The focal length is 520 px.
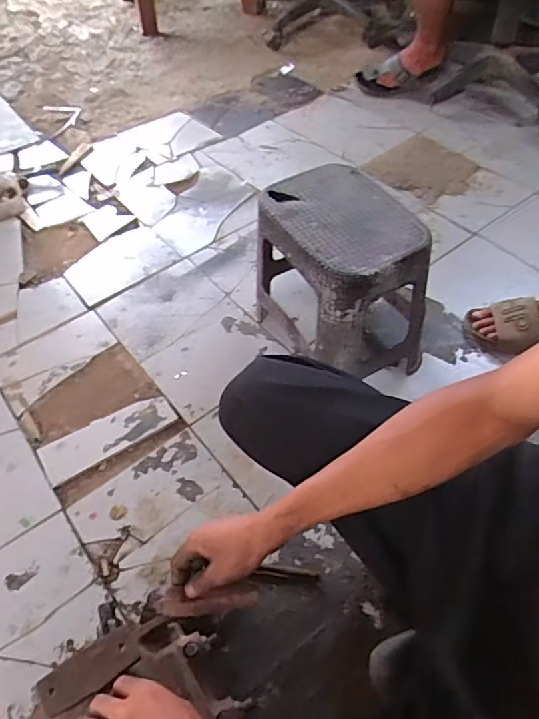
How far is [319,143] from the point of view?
151.1 cm

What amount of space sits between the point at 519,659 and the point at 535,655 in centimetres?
1.5

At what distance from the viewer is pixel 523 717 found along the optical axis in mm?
442

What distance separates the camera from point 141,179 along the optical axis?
1.449 meters

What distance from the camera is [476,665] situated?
1.552 feet

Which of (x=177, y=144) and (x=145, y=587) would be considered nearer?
(x=145, y=587)

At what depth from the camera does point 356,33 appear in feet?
6.149

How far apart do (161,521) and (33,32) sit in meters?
2.158

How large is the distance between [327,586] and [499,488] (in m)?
0.366

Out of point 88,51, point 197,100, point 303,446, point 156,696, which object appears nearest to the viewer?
point 156,696

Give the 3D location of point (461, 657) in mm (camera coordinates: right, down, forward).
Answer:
(175, 272, 478)

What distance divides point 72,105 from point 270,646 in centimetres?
176.8

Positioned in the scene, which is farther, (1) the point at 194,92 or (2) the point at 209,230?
(1) the point at 194,92

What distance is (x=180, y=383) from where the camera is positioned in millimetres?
1021

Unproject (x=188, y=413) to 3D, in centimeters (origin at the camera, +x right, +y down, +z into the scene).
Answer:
(-15.1, 10.0, 97.9)

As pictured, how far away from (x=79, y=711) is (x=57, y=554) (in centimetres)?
33.5

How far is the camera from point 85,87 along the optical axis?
185.5 cm

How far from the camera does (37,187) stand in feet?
4.823

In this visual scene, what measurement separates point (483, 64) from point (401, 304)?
1.034m

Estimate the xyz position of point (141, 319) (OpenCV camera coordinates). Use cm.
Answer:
(-27.6, -8.7, 113.2)

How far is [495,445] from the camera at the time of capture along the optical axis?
1.530 ft

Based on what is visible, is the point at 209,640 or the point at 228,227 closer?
the point at 209,640

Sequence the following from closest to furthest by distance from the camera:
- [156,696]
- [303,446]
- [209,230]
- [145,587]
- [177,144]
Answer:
[156,696] → [303,446] → [145,587] → [209,230] → [177,144]
